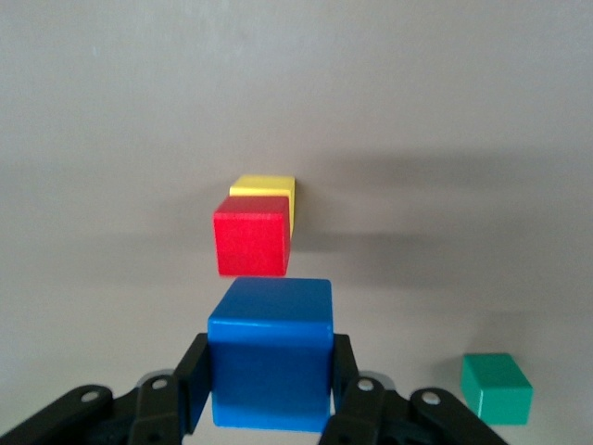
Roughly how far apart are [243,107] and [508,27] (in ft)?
0.715

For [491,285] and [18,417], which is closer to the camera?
[491,285]

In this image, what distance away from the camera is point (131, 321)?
0.387m

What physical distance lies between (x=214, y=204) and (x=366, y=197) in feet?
0.463

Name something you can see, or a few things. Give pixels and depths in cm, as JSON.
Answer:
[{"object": "green cube", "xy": [498, 388], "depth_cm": 33.5}]

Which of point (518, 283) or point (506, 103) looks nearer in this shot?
point (506, 103)

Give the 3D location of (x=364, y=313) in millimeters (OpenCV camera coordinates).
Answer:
(68, 93, 371)

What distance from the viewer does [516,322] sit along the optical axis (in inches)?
14.41

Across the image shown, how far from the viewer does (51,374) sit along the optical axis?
42.0cm

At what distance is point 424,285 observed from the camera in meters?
0.355

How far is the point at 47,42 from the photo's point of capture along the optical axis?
11.63 inches

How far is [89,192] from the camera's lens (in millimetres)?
339

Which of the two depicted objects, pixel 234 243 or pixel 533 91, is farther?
pixel 533 91

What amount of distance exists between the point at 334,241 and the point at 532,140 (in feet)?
0.629

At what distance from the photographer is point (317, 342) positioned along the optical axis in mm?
133

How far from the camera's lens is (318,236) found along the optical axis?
0.343 metres

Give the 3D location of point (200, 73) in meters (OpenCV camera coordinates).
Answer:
(-0.082, -0.125, 0.298)

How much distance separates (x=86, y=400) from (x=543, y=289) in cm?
39.2
